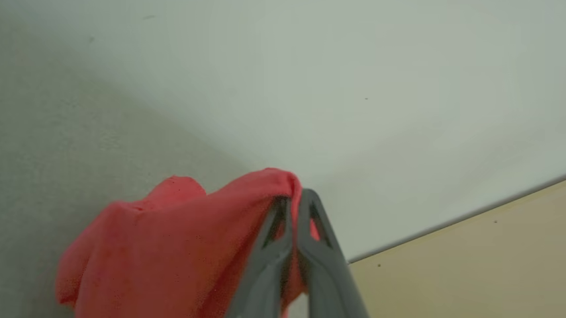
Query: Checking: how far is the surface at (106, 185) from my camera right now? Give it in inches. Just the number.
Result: 11.9
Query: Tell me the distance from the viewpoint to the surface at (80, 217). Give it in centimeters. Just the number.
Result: 25.8
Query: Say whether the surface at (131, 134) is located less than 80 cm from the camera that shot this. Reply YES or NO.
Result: YES
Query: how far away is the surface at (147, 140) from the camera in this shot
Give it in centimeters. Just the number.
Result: 40.3
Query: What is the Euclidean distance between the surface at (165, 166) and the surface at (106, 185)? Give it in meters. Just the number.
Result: 0.104
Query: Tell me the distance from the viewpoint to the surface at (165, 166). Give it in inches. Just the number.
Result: 15.9
